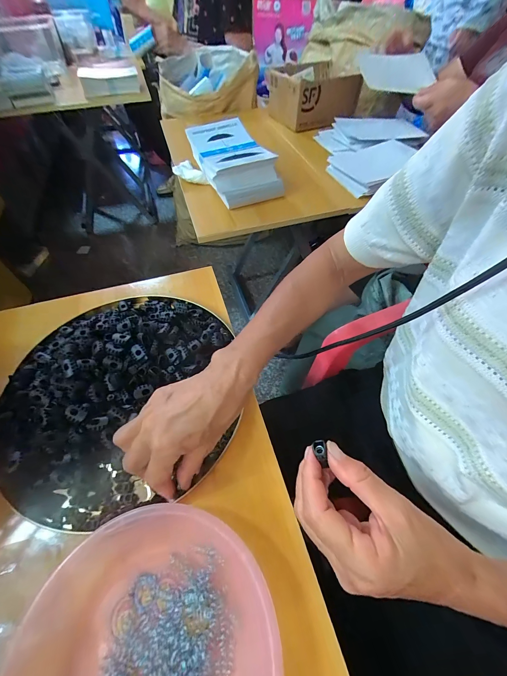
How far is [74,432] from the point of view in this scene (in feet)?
0.940

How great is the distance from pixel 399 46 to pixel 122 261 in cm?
120.1

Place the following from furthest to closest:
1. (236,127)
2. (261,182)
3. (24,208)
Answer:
(24,208)
(236,127)
(261,182)

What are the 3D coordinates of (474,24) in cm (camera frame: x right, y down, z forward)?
(88.0, -124.8, 108.6)

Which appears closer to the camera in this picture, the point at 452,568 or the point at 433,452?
the point at 452,568

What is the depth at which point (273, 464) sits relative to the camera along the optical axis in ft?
0.993

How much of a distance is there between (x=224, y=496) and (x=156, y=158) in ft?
6.378

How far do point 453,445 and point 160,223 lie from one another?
1.551m

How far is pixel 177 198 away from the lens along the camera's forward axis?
1.179m

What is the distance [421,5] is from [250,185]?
2.494 metres

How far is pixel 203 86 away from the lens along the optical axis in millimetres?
844

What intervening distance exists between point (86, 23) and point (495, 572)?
7.651 feet

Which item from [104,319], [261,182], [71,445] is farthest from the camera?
[261,182]

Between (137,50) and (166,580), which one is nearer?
(166,580)

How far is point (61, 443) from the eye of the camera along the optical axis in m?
0.278

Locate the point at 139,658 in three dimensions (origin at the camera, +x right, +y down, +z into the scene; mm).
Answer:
(-88, 248, 211)

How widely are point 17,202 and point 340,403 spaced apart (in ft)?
5.010

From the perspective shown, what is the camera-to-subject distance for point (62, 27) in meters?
1.184

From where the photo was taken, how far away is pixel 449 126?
21.2 cm

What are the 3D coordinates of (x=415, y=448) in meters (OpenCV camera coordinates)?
(0.157, 0.108, 0.266)

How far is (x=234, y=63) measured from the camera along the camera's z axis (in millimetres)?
918

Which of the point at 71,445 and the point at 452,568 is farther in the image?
the point at 71,445

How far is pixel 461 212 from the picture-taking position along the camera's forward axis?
21.4cm
